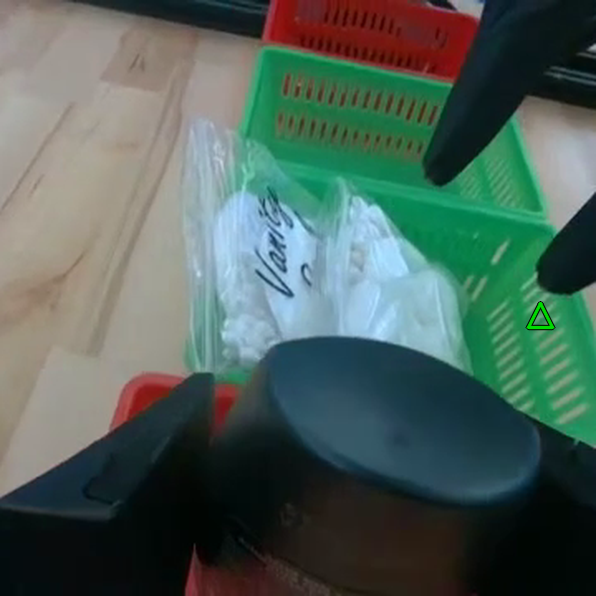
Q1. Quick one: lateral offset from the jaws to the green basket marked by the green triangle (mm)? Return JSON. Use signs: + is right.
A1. {"right_mm": 104}

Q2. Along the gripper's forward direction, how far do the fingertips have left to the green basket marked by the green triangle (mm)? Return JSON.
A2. {"answer_mm": 122}

